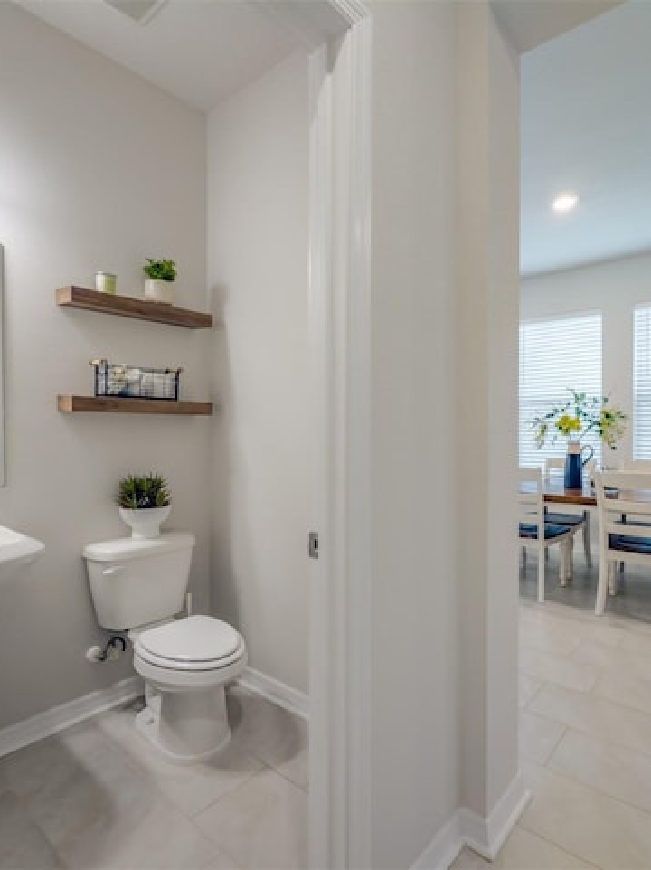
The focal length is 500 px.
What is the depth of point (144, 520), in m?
2.111
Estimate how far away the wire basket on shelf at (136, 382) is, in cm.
211.9
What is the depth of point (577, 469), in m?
3.709
